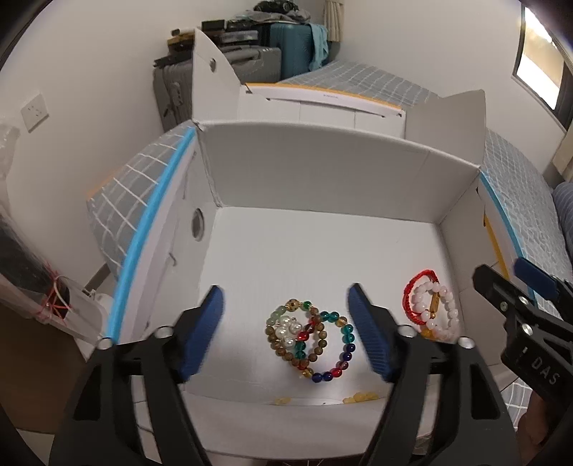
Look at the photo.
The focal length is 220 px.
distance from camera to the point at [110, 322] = 82 millimetres
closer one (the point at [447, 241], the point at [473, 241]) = the point at [473, 241]
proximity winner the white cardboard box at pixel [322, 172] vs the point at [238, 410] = the point at [238, 410]
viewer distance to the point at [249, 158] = 209 millimetres
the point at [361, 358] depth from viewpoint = 180 millimetres
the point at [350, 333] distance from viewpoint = 192 millimetres
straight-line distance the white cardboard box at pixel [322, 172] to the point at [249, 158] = 77 millimetres
